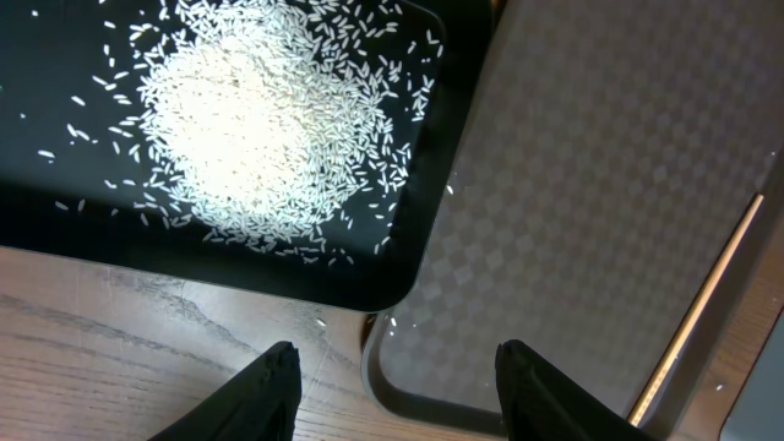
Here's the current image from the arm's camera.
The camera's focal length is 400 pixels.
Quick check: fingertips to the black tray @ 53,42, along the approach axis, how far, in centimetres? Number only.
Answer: 13.7
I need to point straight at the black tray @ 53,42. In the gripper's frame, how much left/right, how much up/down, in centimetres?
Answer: 16.4 to the left; 6.6 up
